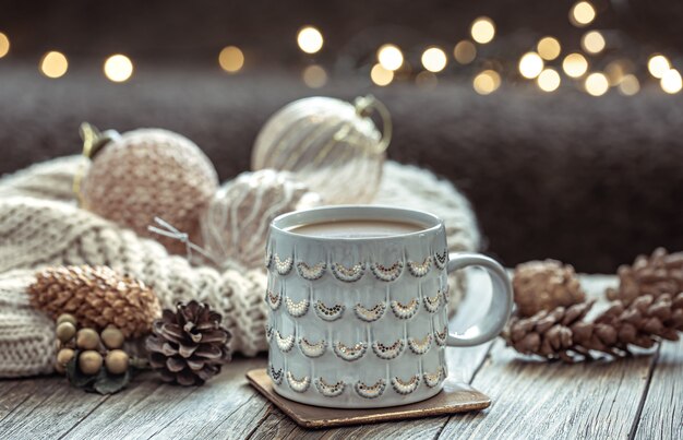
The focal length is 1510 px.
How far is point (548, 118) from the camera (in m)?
1.284
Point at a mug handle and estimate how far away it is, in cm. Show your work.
Location: (494, 307)
Edges: (482, 343), (484, 256)
Span in pixels = √((484 - 482)² + (343 - 256)²) = 87 px
Actual span ≈ 4.4 cm
Depth = focal length · actual span / span in pixels = 1510 · 4.4 / 87 = 76.4 cm
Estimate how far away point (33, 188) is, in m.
1.006
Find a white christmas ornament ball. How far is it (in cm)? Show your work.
Location: (327, 146)
Edges: (259, 135), (384, 155)
Span in pixels = √((384 - 259)² + (155 - 135)²) = 127 px
Actual span ≈ 8.5 cm
Depth = focal length · actual span / span in pixels = 1510 · 8.5 / 127 = 101.1 cm
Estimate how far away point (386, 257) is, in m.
0.702
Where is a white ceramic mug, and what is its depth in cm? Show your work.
Location: (368, 308)
Edges: (270, 319), (512, 295)
Span in pixels = √((512 - 270)² + (319 - 295)²) = 243 px
Actual span ≈ 11.5 cm
Depth = focal length · actual span / span in pixels = 1510 · 11.5 / 243 = 71.5 cm
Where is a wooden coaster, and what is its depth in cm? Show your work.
Location: (336, 416)
Edges: (249, 381), (489, 405)
Span in pixels = √((489 - 249)² + (405 - 381)²) = 241 px
Actual span ≈ 11.4 cm
Depth = focal length · actual span / span in pixels = 1510 · 11.4 / 241 = 71.4 cm
